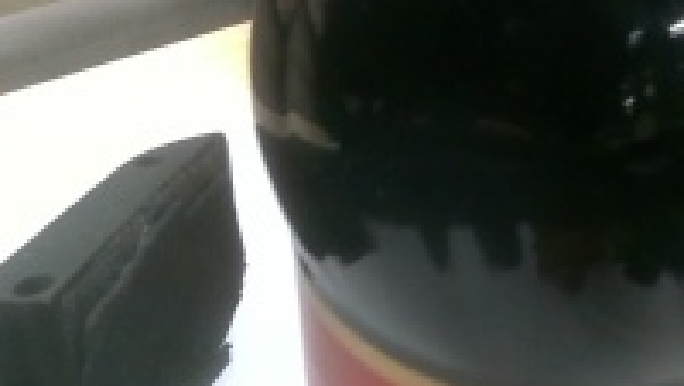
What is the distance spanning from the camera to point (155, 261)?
8.0 centimetres

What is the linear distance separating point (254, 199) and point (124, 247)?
0.741 feet

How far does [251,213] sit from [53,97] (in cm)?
16.5

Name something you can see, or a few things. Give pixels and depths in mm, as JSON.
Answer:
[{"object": "bottle", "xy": [566, 56], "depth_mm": 45}]

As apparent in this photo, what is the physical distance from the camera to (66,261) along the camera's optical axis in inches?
2.81

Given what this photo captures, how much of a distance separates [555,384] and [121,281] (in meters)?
0.041

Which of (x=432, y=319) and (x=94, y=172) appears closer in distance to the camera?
(x=432, y=319)

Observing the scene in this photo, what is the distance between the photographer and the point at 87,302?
0.070 m

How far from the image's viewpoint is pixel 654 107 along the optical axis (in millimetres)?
45

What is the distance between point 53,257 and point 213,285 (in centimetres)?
2.2

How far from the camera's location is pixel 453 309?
0.178ft

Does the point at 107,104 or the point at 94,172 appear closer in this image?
the point at 94,172

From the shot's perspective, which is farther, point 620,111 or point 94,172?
point 94,172

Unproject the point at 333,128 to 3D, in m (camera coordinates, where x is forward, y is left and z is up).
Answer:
(0.064, 0.001, 0.006)

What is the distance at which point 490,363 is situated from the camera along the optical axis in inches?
2.21

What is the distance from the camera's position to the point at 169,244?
0.270 ft

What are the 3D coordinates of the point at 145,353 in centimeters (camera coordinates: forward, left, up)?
(7.8, 1.9, -1.5)

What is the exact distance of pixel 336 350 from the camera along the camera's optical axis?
0.081m
